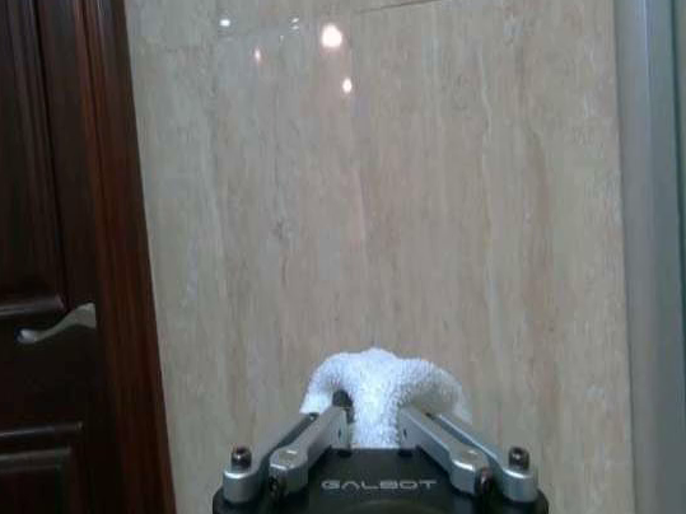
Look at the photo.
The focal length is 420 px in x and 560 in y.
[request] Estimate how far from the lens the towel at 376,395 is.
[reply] That's 0.173 meters.
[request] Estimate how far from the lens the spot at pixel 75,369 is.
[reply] That's 0.585 meters.
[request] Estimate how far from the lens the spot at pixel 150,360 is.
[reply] That's 0.452 meters.
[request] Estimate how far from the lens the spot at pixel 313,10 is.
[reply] That's 0.439 meters.
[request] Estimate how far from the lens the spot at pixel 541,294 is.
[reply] That's 0.424 meters.
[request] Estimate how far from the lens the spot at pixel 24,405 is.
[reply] That's 0.599 meters.
